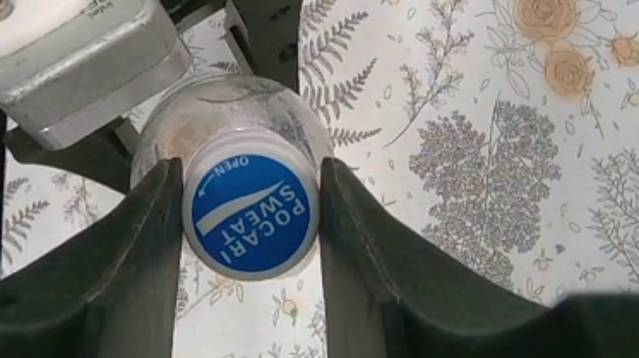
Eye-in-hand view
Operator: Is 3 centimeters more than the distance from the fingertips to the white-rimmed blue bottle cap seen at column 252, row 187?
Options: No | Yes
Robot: Yes
